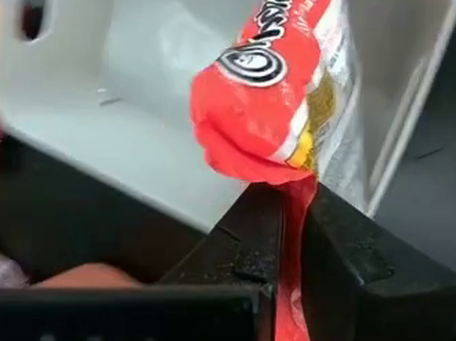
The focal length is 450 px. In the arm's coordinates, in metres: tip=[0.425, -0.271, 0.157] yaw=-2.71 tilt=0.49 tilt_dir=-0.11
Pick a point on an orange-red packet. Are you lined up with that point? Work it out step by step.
Orange-red packet: at (283, 80)
Going straight down, the gripper lands at: (380, 129)
Gap right in the picture ≈ 0.004 m
Gap up in the picture ≈ 0.029 m
Picture right, in the arm's axes = (cos(yaw), sin(yaw)) = (cos(-2.71), sin(-2.71)) = (-0.908, -0.418)
Picture up, in the arm's axes = (-sin(yaw), cos(yaw)) = (0.418, -0.908)
Move = gap right × picture right + gap up × picture up = 0.004 × (-0.908, -0.418) + 0.029 × (0.418, -0.908) = (0.008, -0.028) m
Target = tip + move = (0.425, -0.271) + (0.008, -0.028) = (0.433, -0.299) m
Distance to move = √(0.008² + (-0.028)²) = 0.029 m
Lined up (within 0.02 m)? 0.029 ≥ 0.02, so no
